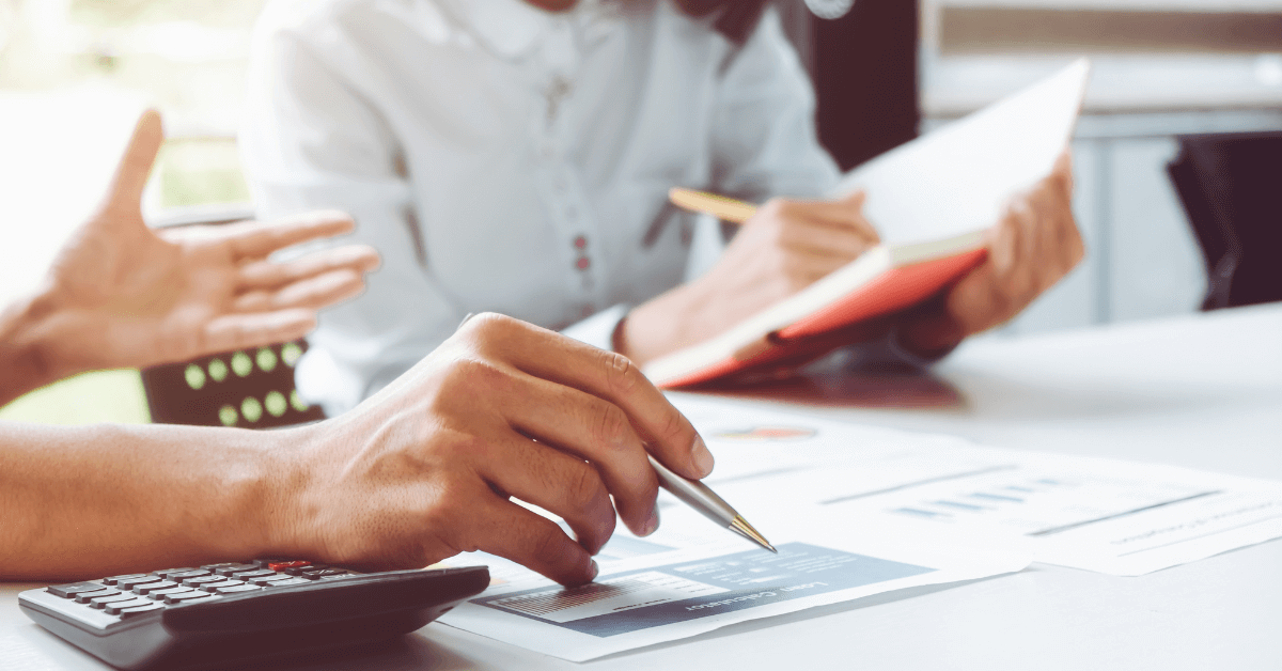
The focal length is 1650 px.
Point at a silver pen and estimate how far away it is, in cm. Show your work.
Location: (699, 497)
Edge pixels: (460, 322), (776, 554)
Apparent size = √((776 − 460)² + (554 − 322)²) = 392 px
True size ≈ 13.0 cm
Distance = focal length × true size ÷ apparent size = 1650 × 13.0 ÷ 392 = 54.7 cm
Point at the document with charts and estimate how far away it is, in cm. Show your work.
Location: (701, 593)
Edge pixels: (450, 624), (1025, 557)
Apparent size = √((1025 − 450)² + (624 − 557)²) = 579 px
True size ≈ 19.0 cm
Distance = focal length × true size ÷ apparent size = 1650 × 19.0 ÷ 579 = 54.1 cm
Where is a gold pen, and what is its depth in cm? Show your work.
Location: (712, 204)
Edge pixels: (668, 193), (755, 213)
Apparent size = √((755 − 668)² + (213 − 193)²) = 89 px
True size ≈ 5.2 cm
Distance = focal length × true size ÷ apparent size = 1650 × 5.2 ÷ 89 = 96.4 cm
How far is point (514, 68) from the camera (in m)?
1.227
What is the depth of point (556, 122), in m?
1.252
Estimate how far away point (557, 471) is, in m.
0.534
